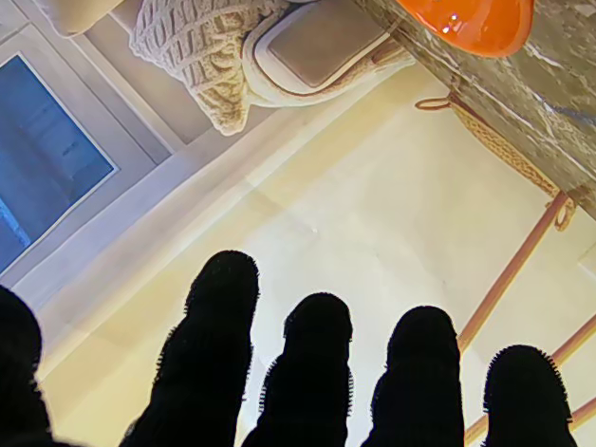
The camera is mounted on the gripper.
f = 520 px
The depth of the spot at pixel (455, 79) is 0.497 m.
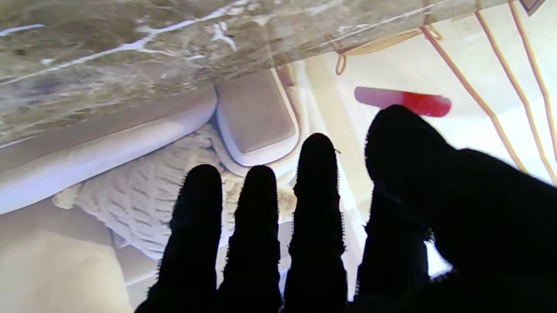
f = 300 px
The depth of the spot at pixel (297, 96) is 0.406 m.
